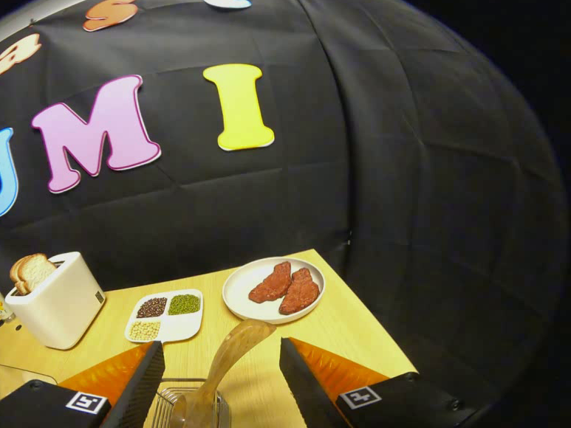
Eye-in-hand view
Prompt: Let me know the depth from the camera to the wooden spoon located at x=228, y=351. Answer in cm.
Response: 14.5 centimetres.

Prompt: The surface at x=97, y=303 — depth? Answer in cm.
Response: 38.7 centimetres.

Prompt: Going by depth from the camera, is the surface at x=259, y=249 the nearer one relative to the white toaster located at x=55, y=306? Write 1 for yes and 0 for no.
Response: 0

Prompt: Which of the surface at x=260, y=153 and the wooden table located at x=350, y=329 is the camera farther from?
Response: The surface at x=260, y=153.

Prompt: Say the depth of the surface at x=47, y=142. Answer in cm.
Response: 37.6 centimetres.

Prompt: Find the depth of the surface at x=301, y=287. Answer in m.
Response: 0.427 metres.

